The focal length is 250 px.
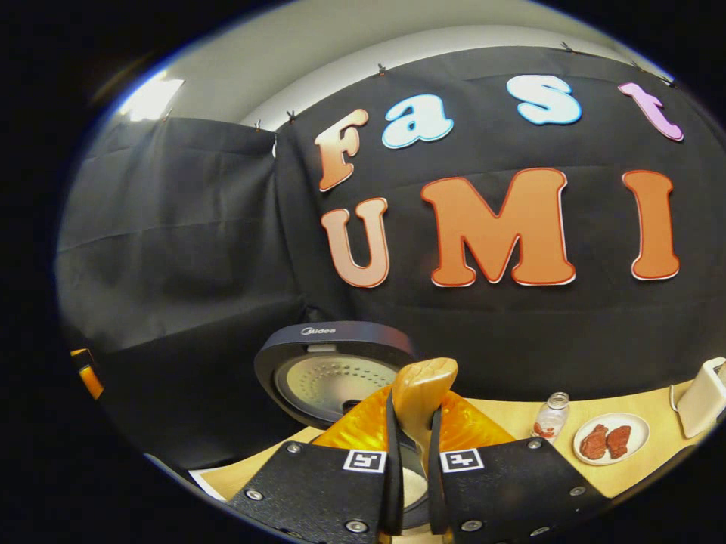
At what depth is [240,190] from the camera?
88.8 cm

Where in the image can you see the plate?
(611, 439)

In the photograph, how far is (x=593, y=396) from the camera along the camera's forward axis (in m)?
0.345

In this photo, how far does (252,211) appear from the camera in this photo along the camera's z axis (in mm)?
941

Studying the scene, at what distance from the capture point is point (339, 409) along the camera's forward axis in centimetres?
31.2

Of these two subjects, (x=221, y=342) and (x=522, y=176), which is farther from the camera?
(x=221, y=342)

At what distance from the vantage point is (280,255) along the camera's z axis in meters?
1.054

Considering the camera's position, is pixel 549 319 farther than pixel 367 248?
No

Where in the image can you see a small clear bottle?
[550, 416]

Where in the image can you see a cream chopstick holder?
(704, 394)

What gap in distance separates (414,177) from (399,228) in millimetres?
172

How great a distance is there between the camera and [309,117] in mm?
883

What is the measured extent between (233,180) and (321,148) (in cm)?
40.1

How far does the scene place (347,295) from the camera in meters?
0.955

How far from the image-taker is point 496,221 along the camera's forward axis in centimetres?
48.7

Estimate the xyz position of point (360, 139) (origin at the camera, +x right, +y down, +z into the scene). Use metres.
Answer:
(-0.032, -0.512, 0.720)

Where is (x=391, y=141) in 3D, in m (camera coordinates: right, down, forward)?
(0.067, -0.457, 0.648)

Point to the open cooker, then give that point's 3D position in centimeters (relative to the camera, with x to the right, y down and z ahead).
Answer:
[333,373], at (-4.1, 13.9, 27.3)

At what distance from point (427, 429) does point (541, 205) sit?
54.2 cm

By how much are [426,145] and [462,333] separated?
0.601m

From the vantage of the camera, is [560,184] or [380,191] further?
[380,191]
